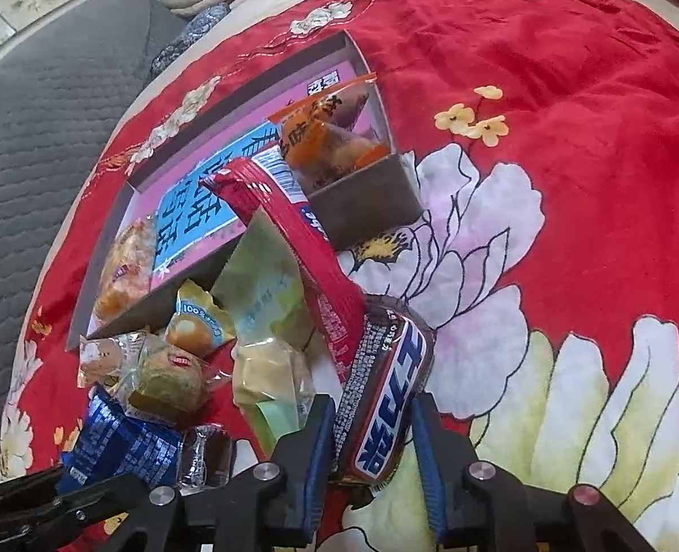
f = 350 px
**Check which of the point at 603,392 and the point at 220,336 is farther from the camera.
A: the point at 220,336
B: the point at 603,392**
A

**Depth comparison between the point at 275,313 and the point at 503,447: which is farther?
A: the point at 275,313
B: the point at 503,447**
A

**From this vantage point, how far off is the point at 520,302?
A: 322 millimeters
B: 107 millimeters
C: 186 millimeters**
B

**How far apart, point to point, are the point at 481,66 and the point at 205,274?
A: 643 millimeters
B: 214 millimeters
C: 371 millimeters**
B

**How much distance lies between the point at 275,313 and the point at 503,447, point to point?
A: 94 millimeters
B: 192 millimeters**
A

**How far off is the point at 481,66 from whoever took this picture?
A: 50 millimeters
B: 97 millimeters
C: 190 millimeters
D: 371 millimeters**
C

